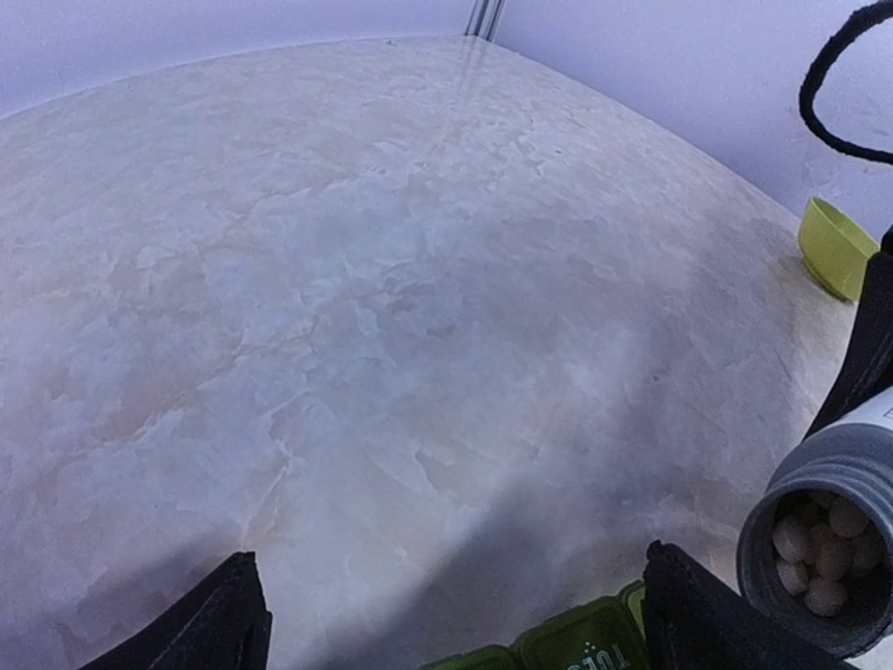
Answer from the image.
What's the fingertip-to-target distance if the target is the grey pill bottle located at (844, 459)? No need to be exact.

It measures 3 inches.

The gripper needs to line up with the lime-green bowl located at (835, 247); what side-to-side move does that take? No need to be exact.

Roughly 12 inches to the right for the lime-green bowl located at (835, 247).

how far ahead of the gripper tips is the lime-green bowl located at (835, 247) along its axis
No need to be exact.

10 inches or so.

